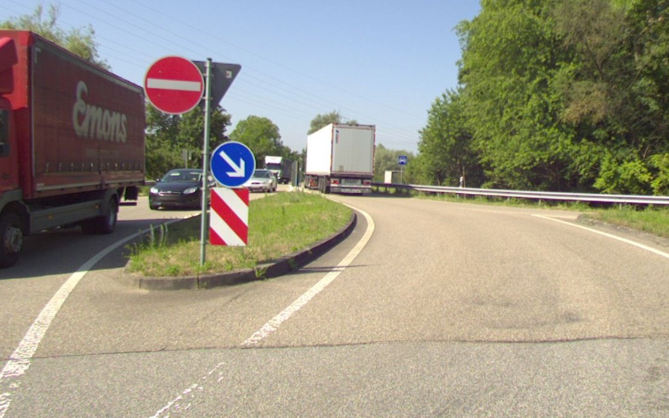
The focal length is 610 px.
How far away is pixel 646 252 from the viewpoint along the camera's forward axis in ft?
35.7

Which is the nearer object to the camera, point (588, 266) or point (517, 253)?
point (588, 266)

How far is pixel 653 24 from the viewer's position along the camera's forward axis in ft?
111

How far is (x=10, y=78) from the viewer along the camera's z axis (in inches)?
390

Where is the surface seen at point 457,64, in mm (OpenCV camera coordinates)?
(9665, -10998, 46514)

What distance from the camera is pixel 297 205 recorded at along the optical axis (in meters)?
23.3

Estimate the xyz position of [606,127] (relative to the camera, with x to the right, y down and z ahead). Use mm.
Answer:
(15540, -4480, 33446)

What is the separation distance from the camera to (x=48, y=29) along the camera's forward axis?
41.4 meters

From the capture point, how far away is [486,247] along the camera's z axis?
11573 millimetres

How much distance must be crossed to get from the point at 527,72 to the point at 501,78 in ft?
24.8

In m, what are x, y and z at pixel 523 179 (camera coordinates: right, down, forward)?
(11.85, -1.74, 37.31)

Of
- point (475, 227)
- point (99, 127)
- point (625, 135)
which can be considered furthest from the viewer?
point (625, 135)

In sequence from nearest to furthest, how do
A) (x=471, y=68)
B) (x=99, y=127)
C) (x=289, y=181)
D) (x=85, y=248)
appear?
(x=289, y=181) < (x=85, y=248) < (x=99, y=127) < (x=471, y=68)

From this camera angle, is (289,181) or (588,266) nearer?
(289,181)

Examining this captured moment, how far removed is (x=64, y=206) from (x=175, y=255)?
5356 mm

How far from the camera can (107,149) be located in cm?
1424

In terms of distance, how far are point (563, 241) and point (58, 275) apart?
31.0 feet

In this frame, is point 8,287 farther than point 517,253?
No

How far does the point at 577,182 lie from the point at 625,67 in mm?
7349

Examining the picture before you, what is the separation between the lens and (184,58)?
801cm

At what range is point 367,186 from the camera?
112ft

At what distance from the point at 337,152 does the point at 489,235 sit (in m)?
20.2

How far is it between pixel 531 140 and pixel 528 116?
4.27 ft
